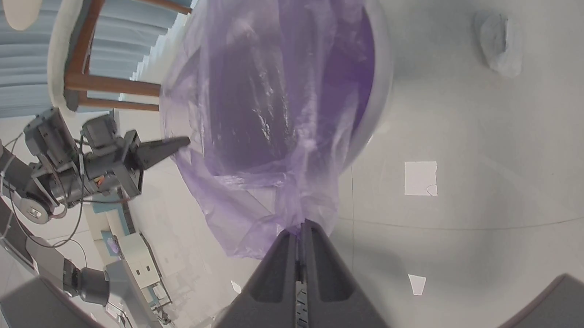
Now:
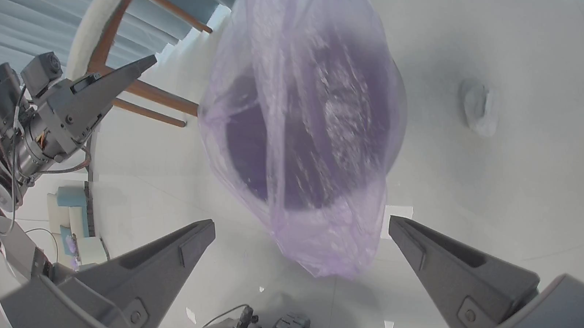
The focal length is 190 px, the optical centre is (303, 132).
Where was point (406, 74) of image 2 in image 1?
[407, 12]
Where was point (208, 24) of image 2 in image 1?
[190, 6]
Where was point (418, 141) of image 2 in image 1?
[430, 88]
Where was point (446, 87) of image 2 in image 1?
[456, 21]
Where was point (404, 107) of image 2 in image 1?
[409, 50]
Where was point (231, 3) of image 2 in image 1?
out of view
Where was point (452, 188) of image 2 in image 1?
[475, 139]
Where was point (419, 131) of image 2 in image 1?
[431, 75]
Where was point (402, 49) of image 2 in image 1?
out of view
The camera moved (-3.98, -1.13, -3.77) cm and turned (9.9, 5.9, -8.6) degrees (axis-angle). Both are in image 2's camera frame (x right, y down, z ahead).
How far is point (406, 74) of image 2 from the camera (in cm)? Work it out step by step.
Same point in image 1: (407, 12)
Lens distortion: too large to triangulate
Depth by eye ≈ 38.3 cm
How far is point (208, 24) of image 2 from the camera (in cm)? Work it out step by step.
Same point in image 1: (190, 6)
Lens distortion: too large to triangulate
Depth by eye ≈ 73.1 cm
